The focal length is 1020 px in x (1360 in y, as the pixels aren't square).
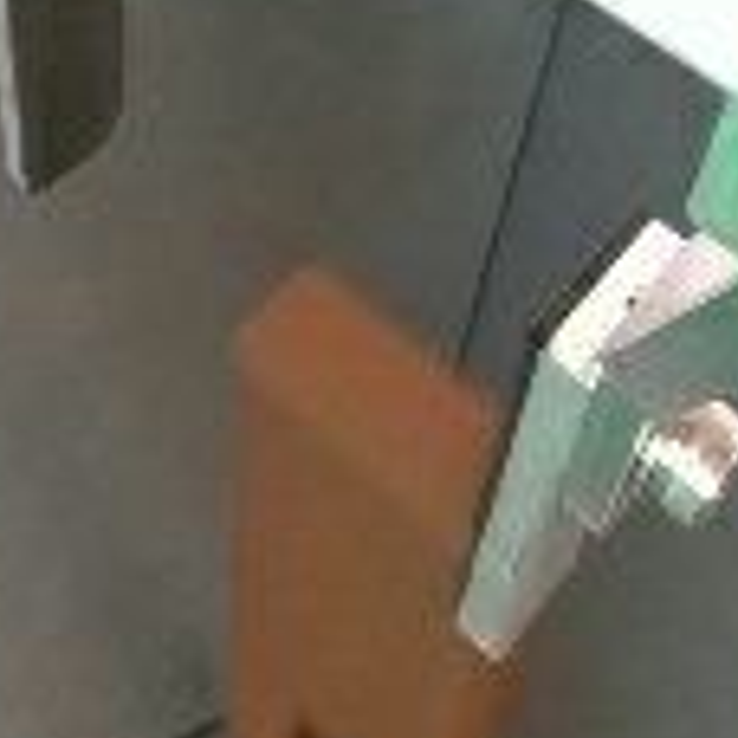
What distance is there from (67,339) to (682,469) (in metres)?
0.202

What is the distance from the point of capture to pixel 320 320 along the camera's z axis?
0.624 feet

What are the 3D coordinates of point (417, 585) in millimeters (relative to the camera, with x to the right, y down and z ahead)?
(8, 29, 179)

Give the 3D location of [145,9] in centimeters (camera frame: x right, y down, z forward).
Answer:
(-6.1, -7.3, 28.1)

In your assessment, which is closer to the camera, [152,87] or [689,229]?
[152,87]

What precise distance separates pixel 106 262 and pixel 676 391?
203 millimetres

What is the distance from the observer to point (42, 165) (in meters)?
0.160

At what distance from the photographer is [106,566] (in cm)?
28.1

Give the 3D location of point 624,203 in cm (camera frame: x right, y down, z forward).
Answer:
(7.3, -3.5, 31.8)

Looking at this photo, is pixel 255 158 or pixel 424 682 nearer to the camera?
pixel 424 682

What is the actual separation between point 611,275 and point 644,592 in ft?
0.639

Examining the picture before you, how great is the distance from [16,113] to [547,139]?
0.700 feet

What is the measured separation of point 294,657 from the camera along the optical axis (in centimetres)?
22.1

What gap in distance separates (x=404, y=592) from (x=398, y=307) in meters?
0.145

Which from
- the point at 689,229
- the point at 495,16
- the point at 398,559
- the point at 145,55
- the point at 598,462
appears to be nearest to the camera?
the point at 598,462

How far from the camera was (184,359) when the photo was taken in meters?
0.290

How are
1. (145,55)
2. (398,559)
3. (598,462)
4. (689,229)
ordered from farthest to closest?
(689,229) → (145,55) → (398,559) → (598,462)

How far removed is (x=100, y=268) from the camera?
0.909 feet

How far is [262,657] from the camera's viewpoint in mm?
230

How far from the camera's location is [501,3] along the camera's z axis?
0.334 metres

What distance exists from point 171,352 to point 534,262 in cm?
11.5

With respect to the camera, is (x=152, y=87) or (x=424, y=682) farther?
(x=152, y=87)

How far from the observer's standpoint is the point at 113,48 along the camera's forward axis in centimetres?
16.5
